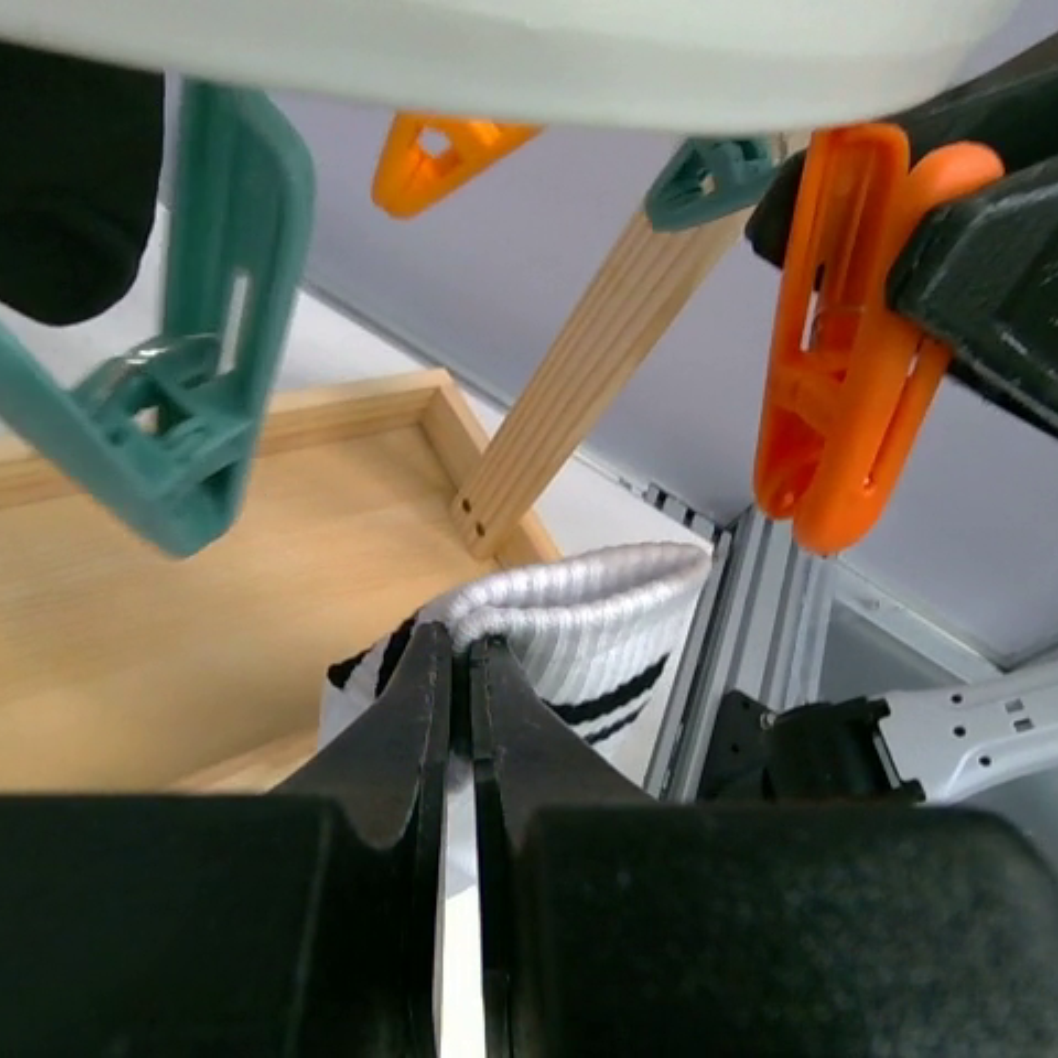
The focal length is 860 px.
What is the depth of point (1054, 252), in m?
0.101
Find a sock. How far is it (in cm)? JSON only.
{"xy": [591, 622], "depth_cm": 14.5}
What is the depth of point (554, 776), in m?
0.082
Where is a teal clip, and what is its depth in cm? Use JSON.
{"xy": [239, 265], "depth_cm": 8.8}
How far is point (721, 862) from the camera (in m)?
0.032
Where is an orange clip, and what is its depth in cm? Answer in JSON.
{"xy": [851, 386], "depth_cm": 11.3}
